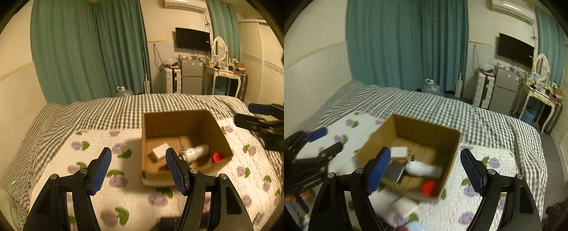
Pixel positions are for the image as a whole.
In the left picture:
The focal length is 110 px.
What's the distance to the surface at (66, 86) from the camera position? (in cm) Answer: 105.1
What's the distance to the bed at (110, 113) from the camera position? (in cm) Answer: 50.9
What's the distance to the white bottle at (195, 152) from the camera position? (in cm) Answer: 27.0
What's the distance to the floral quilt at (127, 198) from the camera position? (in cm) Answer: 21.6
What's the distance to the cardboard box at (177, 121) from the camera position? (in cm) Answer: 33.6
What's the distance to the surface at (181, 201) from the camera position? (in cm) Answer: 19.7
